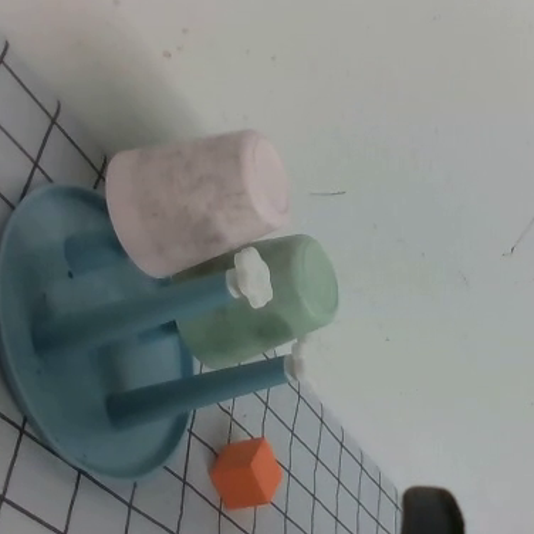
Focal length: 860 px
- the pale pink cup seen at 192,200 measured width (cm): 6.7
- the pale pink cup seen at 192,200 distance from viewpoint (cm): 48.1
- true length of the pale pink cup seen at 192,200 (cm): 10.3
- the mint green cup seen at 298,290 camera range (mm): 515
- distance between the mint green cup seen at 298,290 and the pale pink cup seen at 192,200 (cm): 8.2
